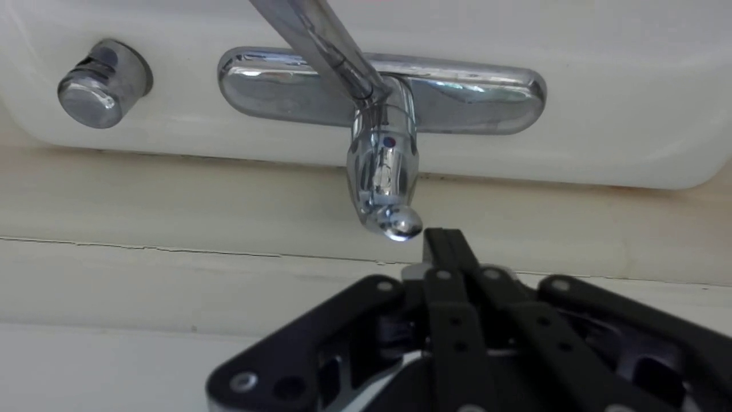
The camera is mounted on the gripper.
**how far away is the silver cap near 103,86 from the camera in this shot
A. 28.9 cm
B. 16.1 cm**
A. 28.9 cm

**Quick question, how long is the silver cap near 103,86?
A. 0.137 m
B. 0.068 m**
B. 0.068 m

